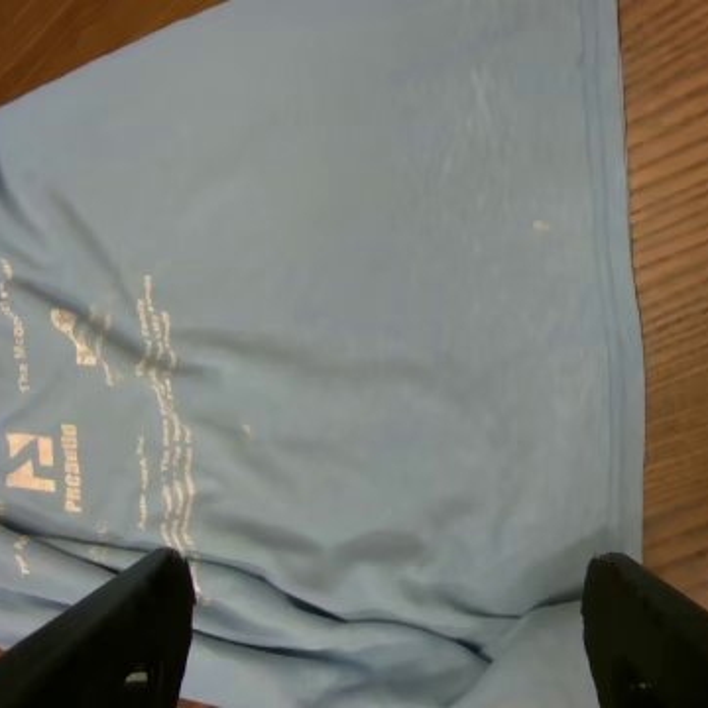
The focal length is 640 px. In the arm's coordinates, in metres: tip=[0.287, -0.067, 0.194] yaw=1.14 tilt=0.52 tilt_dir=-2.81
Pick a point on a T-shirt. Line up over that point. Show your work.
T-shirt: pixel (205, 311)
Where the gripper would land: (555, 403)
Error right in the picture ≈ -0.190 m
Error up in the picture ≈ 0.040 m
Picture right, in the arm's axes = (cos(yaw), sin(yaw)) = (cos(1.14), sin(1.14)) = (0.418, 0.909)
Picture up, in the arm's axes = (-sin(yaw), cos(yaw)) = (-0.909, 0.418)
Move = error right * picture right + error up * picture up = -0.190 * (0.418, 0.909) + 0.040 * (-0.909, 0.418) = (-0.116, -0.156) m
New position = tip + move = (0.287, -0.067) + (-0.116, -0.156) = (0.171, -0.223) m
Length of the move = sqrt((-0.116)^2 + (-0.156)^2) = 0.194 m
Lined up to begin with (within 0.02 m)? 0.194 >= 0.02, so no
